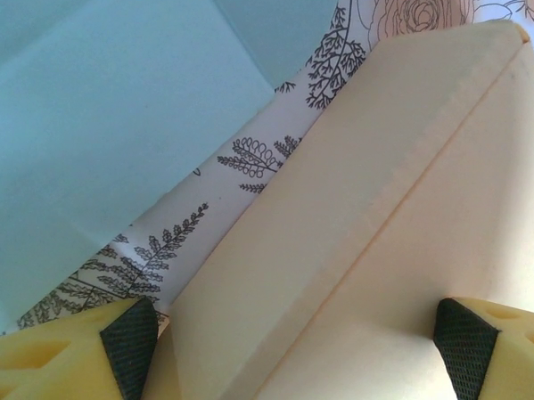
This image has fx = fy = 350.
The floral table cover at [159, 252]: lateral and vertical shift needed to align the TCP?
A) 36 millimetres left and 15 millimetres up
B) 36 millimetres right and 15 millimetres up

A

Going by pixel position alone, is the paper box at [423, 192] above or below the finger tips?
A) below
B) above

B

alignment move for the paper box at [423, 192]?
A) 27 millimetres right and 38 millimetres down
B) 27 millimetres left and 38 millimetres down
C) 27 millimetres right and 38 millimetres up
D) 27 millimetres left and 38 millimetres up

C

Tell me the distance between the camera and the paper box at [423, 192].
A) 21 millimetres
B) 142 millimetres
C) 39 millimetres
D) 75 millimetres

D

